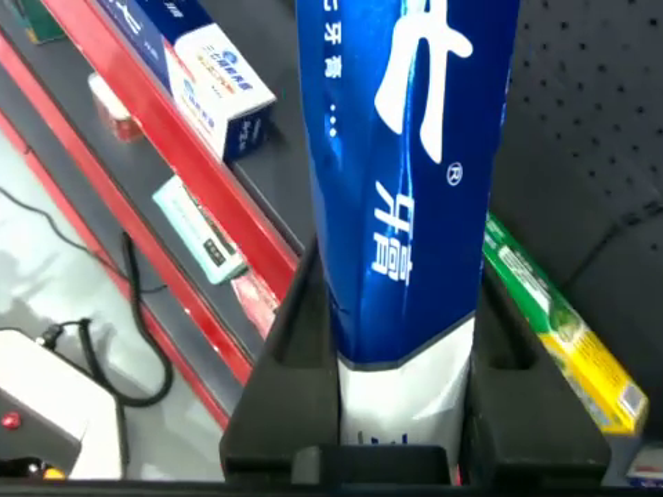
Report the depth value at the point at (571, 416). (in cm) 6.9 cm
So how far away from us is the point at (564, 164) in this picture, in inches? 17.9 in
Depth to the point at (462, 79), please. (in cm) 6.0 cm
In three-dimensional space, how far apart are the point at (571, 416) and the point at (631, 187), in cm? 43.7 cm
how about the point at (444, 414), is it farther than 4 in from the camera no
